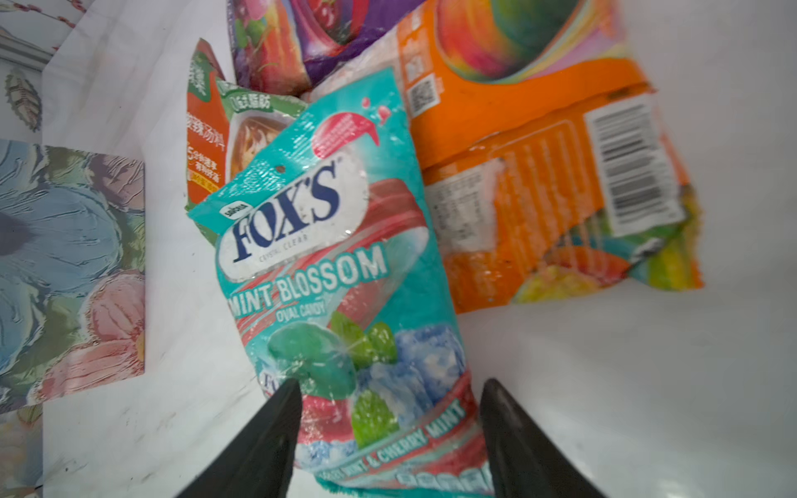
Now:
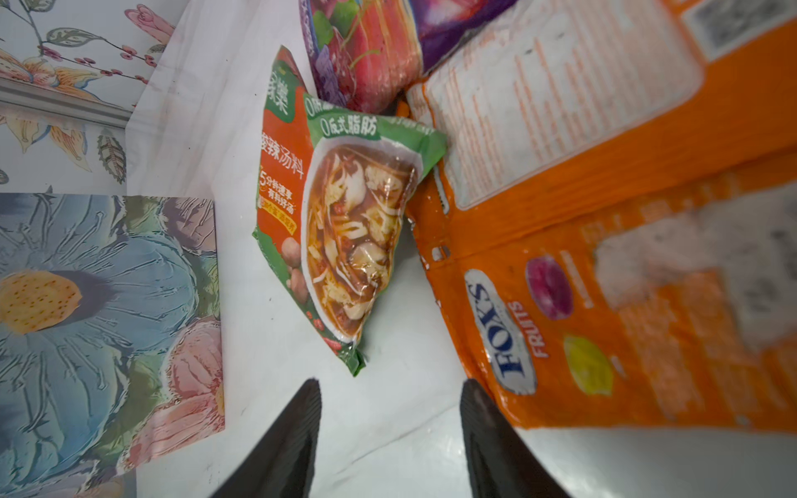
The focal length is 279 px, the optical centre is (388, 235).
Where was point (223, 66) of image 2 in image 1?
[160, 34]
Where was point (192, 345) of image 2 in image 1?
[113, 293]
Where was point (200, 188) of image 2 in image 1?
[130, 148]
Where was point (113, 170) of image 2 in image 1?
[25, 116]
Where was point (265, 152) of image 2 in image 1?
[191, 130]
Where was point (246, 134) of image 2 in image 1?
[176, 108]
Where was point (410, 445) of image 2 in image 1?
hidden
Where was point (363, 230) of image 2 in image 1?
hidden
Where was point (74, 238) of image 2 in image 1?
out of view
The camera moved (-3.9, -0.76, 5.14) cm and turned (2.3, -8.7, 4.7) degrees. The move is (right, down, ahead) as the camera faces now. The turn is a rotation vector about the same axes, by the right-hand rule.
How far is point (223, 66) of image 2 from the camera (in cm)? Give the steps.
Same point in image 1: (160, 34)
Lens distortion: small, but non-square pixels can throw off triangulation
Depth ≈ 27.0 cm
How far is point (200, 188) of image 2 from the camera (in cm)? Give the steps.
Same point in image 1: (130, 148)
Lens distortion: small
With the camera's turn undone = (130, 148) rotated by (-2.3, 8.7, -4.7) degrees = (196, 186)
Shift in x = 196 - 200 = -4 px, too small to triangulate
Depth ≈ 30.5 cm
